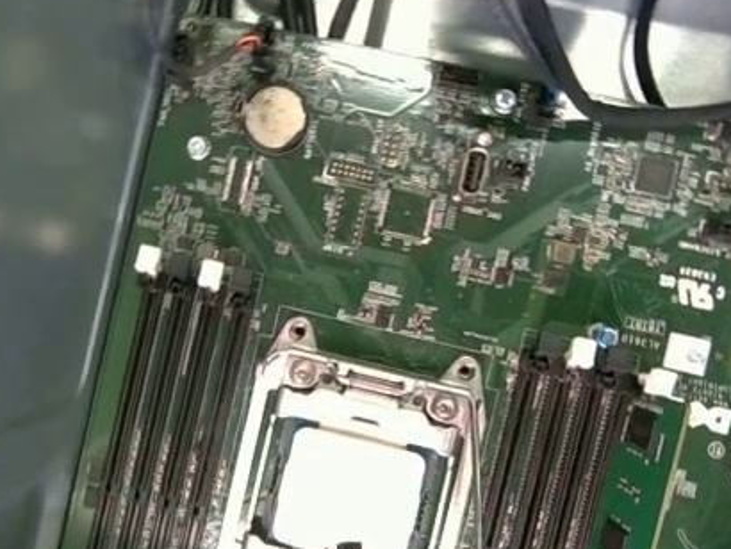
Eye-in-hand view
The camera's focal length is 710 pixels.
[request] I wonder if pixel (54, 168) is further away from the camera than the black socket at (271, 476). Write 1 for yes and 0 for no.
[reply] 0
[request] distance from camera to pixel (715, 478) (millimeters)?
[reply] It's 234 millimeters away.
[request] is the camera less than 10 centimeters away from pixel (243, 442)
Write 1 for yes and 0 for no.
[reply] 0
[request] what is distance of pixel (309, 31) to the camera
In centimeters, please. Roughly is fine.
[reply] Depth: 25 centimeters.
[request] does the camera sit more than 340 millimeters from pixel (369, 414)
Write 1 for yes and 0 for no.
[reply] 0
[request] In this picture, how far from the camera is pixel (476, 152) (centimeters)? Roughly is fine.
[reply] 22 centimeters.
